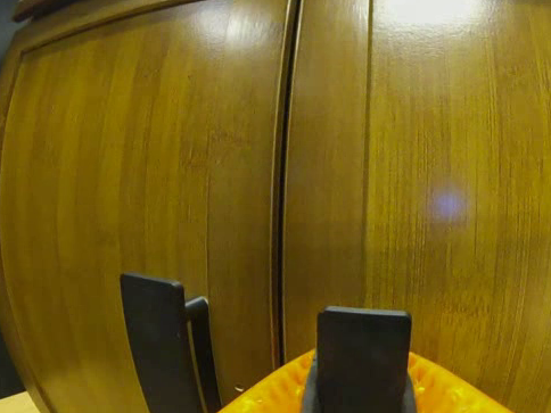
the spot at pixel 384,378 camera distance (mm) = 103
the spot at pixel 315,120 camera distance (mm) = 142
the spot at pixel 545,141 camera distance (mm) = 108
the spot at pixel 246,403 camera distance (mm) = 103
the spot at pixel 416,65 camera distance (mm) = 127
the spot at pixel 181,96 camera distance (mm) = 167
